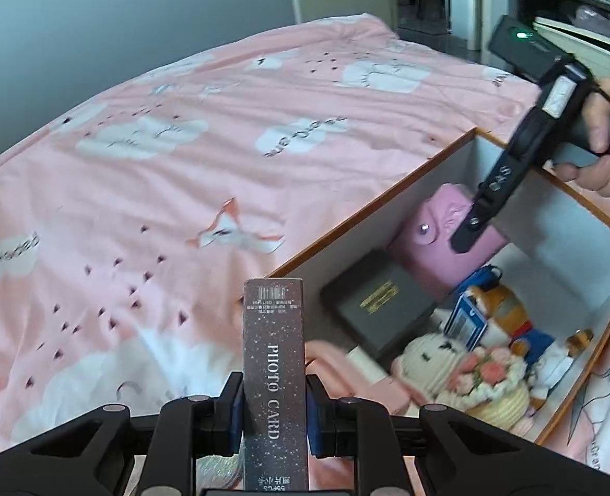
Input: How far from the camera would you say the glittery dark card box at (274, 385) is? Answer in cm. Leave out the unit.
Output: 12.9
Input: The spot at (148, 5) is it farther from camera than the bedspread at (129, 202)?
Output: Yes
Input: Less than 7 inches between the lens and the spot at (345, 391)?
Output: No
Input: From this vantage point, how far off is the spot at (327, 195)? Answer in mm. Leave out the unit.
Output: 491
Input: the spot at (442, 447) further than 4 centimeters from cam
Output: Yes
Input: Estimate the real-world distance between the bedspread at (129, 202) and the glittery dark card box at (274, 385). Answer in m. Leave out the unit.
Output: 0.490
